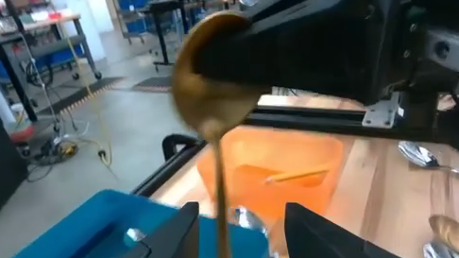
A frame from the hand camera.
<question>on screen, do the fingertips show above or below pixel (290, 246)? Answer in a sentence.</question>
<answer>The fingertips appear above pixel (290, 246) in the image.</answer>
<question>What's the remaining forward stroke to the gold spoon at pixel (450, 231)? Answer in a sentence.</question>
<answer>Counting only the direction the gripper points, the gold spoon at pixel (450, 231) is ahead of the jaw tips by 189mm.</answer>
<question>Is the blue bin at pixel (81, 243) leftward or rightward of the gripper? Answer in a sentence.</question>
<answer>Aligning the TCP with the blue bin at pixel (81, 243) requires a shift to the left.</answer>
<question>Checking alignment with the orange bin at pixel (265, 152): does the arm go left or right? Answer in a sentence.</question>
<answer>To reach the orange bin at pixel (265, 152), the hand has to go right.</answer>
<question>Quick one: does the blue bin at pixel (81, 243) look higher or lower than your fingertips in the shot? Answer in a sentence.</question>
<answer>In the shot, the blue bin at pixel (81, 243) appears lower than the fingertips.</answer>
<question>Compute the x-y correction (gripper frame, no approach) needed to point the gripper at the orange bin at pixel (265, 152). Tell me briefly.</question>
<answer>Shift 75mm to the right and 109mm down.</answer>
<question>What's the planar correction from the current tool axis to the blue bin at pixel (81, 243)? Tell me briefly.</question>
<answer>Shift 188mm to the left and 184mm down.</answer>
